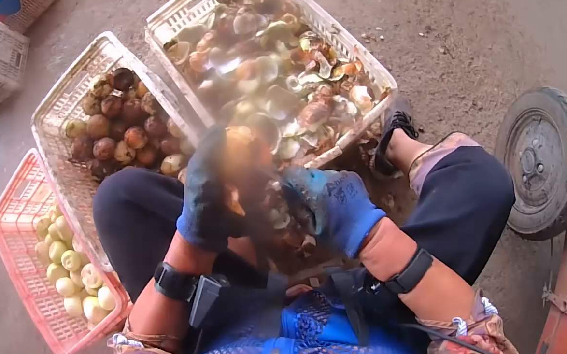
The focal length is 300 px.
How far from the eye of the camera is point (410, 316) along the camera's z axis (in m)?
0.316

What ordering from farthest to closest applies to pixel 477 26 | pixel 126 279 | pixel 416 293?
pixel 477 26 → pixel 126 279 → pixel 416 293

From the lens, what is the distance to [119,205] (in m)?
0.333

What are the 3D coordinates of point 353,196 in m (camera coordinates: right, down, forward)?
(0.080, 0.022, 0.333)

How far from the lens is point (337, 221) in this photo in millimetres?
327

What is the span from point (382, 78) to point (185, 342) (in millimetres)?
556

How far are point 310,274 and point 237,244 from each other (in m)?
0.237

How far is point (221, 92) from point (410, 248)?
474 mm

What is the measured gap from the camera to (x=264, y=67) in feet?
2.013

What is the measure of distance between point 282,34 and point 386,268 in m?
0.522

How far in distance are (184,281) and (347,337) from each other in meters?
0.213

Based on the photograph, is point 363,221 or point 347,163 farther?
point 347,163

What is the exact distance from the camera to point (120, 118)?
2.327ft

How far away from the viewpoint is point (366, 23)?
80.6cm

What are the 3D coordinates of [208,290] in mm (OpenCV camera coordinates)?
(-81, 126, 305)

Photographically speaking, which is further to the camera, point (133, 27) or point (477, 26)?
point (133, 27)

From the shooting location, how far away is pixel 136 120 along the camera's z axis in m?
0.723

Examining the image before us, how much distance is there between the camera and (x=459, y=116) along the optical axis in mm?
754

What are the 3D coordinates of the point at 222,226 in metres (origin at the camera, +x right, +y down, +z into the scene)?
(-0.073, 0.059, 0.350)

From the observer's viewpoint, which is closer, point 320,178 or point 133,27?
point 320,178

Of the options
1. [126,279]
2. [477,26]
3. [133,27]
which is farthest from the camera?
[133,27]

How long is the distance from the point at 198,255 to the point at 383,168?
1.762 feet

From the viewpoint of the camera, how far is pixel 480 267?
0.344 metres
